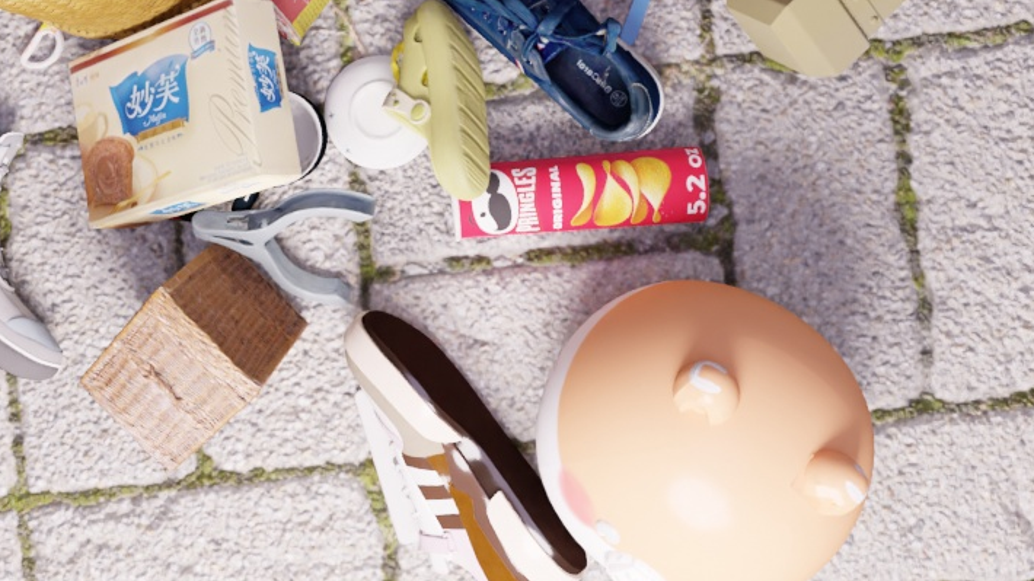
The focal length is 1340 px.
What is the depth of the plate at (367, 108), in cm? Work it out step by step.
Edges: (353, 60), (399, 167)
Physical size parallel to the image plane ≈ 10.5 cm
Apparent size = √((399 - 353)² + (167 - 60)²) = 116 px
Distance from the camera = focal length × physical size / apparent size = 1340 × 10.5 / 116 = 121.3 cm
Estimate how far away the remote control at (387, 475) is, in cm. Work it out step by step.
Edges: (365, 391), (411, 546)
Physical size parallel to the image plane ≈ 14.7 cm
Apparent size = √((411 - 365)² + (546 - 391)²) = 162 px
Distance from the camera = focal length × physical size / apparent size = 1340 × 14.7 / 162 = 121.6 cm
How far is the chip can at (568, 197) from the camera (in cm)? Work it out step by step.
Edges: (456, 202), (709, 183)
Physical size parallel to the image plane ≈ 22.5 cm
Apparent size = √((709 - 456)² + (202 - 183)²) = 254 px
Distance from the camera = focal length × physical size / apparent size = 1340 × 22.5 / 254 = 118.7 cm
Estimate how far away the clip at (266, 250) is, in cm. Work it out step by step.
Edges: (191, 223), (374, 207)
Physical size parallel to the image plane ≈ 15.9 cm
Apparent size = √((374 - 191)² + (223 - 207)²) = 184 px
Distance from the camera = focal length × physical size / apparent size = 1340 × 15.9 / 184 = 115.8 cm
